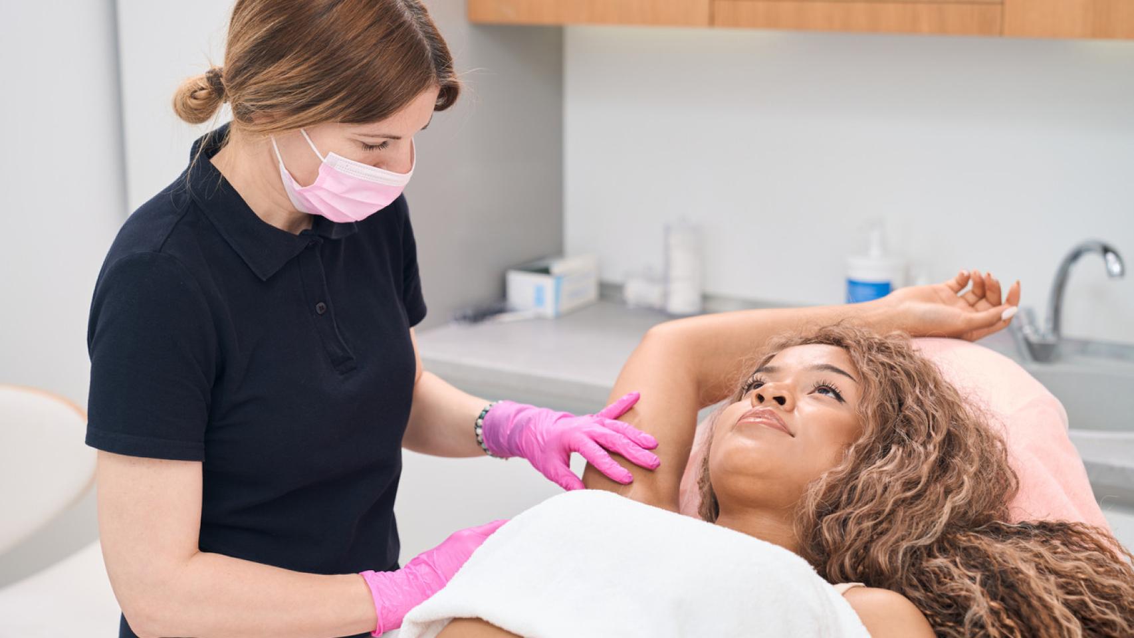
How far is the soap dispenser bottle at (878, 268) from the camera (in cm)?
229.1
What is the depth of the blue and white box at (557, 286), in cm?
261.3
